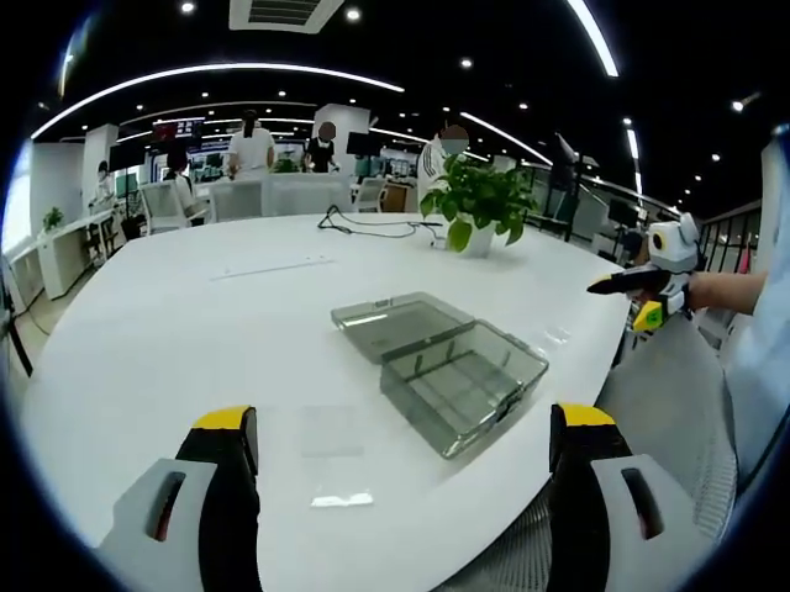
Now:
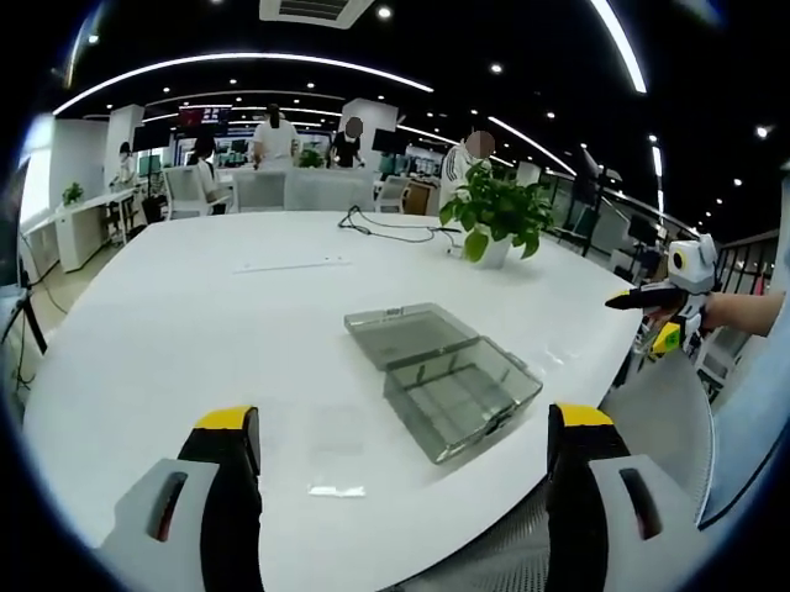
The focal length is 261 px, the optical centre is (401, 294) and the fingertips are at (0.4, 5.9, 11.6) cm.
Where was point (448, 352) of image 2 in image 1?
[444, 339]
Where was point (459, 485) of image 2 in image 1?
[473, 480]
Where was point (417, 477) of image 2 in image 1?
[427, 476]
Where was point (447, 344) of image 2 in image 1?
[442, 331]
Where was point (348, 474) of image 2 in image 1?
[350, 480]
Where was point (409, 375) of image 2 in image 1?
[407, 366]
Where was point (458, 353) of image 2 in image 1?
[454, 339]
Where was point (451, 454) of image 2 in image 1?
[462, 445]
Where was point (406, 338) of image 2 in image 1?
[398, 329]
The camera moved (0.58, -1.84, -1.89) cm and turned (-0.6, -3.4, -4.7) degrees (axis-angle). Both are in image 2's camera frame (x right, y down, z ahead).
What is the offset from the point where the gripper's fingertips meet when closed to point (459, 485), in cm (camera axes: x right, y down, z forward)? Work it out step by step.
Match in image 1: (473, 480)
Lens distortion: too large to triangulate
Depth by eye ≈ 19.2 cm
Right of the camera ≈ 5.5 cm
Down from the camera ≈ 18.0 cm
From the fingertips = (right, down, depth) - fingertips = (5.5, 18.0, 19.2) - (0.4, 5.9, 11.6) = (5.1, 12.1, 7.6) cm
Is that point where the fingertips would close? no
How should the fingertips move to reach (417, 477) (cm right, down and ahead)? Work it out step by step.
Match in image 1: (427, 476)
Lens distortion: too large to triangulate
Depth by eye ≈ 19.6 cm
Right of the camera ≈ 1.5 cm
Down from the camera ≈ 17.0 cm
From the fingertips = (right, down, depth) - fingertips = (1.5, 17.0, 19.6) - (0.4, 5.9, 11.6) = (1.1, 11.1, 8.0) cm
Is that point where the fingertips would close? no
